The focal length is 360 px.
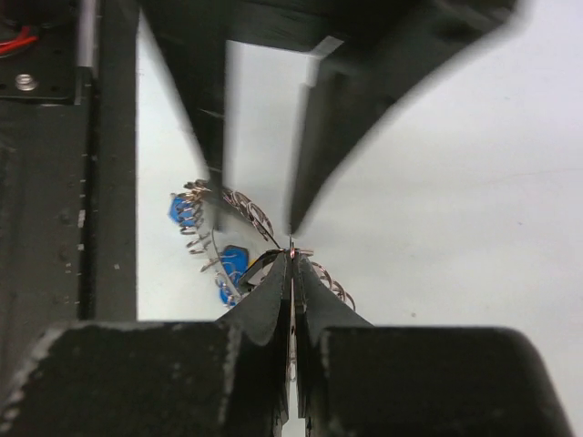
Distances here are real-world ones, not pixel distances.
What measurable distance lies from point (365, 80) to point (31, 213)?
296 mm

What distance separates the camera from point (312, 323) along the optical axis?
0.254 ft

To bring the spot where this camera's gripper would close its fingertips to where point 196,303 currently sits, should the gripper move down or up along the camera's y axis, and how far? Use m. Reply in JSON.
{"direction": "down", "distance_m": 0.053}

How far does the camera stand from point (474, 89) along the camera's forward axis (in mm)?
461

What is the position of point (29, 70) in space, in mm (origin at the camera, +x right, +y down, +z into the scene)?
(-239, -135, 317)

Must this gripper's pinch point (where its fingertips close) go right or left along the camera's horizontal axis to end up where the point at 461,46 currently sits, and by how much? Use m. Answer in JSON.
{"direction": "right", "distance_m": 0.042}

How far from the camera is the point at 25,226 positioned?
0.281m

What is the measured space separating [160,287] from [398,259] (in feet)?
0.746

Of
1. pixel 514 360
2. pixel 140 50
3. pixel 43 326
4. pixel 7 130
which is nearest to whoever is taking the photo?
pixel 514 360

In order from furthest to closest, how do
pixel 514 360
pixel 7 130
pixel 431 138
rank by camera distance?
pixel 431 138 > pixel 7 130 > pixel 514 360

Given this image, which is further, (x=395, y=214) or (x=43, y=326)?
(x=395, y=214)

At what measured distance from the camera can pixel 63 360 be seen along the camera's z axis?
1.27 inches

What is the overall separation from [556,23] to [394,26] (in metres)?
0.655

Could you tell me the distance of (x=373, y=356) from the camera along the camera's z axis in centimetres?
3.3

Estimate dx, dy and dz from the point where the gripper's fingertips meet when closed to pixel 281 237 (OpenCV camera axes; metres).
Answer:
(-0.012, -0.001, 0.186)

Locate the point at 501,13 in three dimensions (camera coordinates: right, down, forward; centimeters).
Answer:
(4.6, -4.6, 7.9)

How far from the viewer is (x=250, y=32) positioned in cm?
9.6

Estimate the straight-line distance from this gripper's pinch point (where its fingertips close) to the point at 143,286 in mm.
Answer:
194

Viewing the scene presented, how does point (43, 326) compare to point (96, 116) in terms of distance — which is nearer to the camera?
point (43, 326)

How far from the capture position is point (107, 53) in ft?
1.152

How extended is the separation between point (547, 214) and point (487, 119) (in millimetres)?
138

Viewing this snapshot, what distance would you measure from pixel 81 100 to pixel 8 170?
3.40 inches

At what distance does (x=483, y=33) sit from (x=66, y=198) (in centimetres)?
31.8

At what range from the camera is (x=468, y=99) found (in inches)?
17.83

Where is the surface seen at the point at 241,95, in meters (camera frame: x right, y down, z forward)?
(-0.056, -0.131, 0.370)

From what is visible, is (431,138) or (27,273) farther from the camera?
(431,138)

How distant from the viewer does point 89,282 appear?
0.949ft
